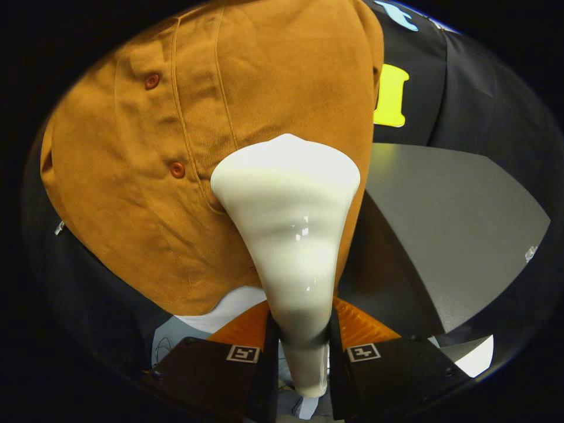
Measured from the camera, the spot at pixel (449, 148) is 606 millimetres away.
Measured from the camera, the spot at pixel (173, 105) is 106 millimetres away.
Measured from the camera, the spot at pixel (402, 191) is 176 millimetres away.
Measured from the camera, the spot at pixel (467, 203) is 159 millimetres away.
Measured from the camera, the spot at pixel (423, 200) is 165 millimetres away.
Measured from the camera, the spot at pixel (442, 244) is 123 millimetres away.
